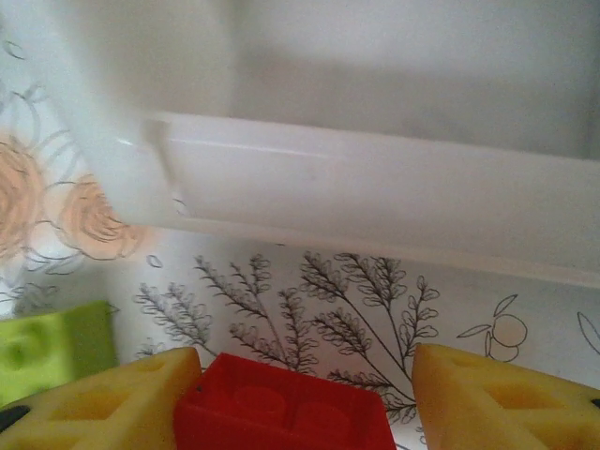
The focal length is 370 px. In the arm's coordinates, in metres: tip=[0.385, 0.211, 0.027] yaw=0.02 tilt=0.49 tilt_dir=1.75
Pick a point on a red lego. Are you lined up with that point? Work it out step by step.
Red lego: at (281, 412)
Spot straight below the gripper: (307, 364)
Error right in the picture ≈ -0.005 m
Error up in the picture ≈ -0.007 m
Picture right, in the arm's axes = (cos(yaw), sin(yaw)) = (cos(0.02), sin(0.02)) = (1.000, 0.020)
Picture up, in the arm's axes = (-sin(yaw), cos(yaw)) = (-0.020, 1.000)
Move = error right * picture right + error up * picture up = -0.005 * (1.000, 0.020) + (-0.007) * (-0.020, 1.000) = (-0.005, -0.007) m
Target = tip + move = (0.385, 0.211) + (-0.005, -0.007) = (0.380, 0.204) m
Length of the move = sqrt((-0.005)^2 + (-0.007)^2) = 0.009 m
Lined up (within 0.02 m)? 0.009 < 0.02, so yes
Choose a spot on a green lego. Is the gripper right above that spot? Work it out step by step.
Green lego: at (56, 347)
Spot straight below the gripper: (307, 364)
Error right in the picture ≈ -0.062 m
Error up in the picture ≈ 0.006 m
Picture right, in the arm's axes = (cos(yaw), sin(yaw)) = (cos(0.02), sin(0.02)) = (1.000, 0.020)
Picture up, in the arm's axes = (-sin(yaw), cos(yaw)) = (-0.020, 1.000)
Move = error right * picture right + error up * picture up = -0.062 * (1.000, 0.020) + 0.006 * (-0.020, 1.000) = (-0.062, 0.005) m
Target = tip + move = (0.385, 0.211) + (-0.062, 0.005) = (0.323, 0.216) m
Length of the move = sqrt((-0.062)^2 + 0.005^2) = 0.062 m
Lined up (within 0.02 m)? 0.062 >= 0.02, so no
